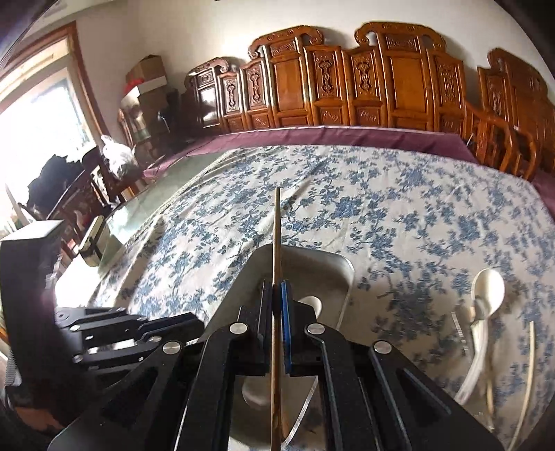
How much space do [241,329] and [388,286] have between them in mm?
222

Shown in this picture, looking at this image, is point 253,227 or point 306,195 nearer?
point 253,227

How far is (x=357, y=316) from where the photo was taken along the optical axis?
0.723ft

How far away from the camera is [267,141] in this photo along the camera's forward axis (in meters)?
1.07

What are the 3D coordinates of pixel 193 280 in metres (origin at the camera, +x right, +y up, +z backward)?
(-0.134, -0.074, -0.322)

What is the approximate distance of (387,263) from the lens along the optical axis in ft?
0.85

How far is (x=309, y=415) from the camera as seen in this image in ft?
0.50

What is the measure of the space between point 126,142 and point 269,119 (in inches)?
51.70

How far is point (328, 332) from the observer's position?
76 millimetres

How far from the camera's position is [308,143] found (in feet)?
3.02

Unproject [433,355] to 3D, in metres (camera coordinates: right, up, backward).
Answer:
(0.170, -0.131, -0.156)

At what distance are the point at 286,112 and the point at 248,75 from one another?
0.41 meters

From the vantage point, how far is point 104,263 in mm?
427

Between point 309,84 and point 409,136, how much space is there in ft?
2.10

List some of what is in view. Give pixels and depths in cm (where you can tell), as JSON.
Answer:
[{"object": "tray", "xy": [343, 271], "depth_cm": 22.8}, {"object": "pale chopstick", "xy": [530, 368]}, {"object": "brown chopstick", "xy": [276, 236]}, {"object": "white spoon", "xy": [485, 288]}]

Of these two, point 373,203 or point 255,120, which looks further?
point 255,120

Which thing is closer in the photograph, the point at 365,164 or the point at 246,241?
the point at 246,241

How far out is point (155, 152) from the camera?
1471 millimetres
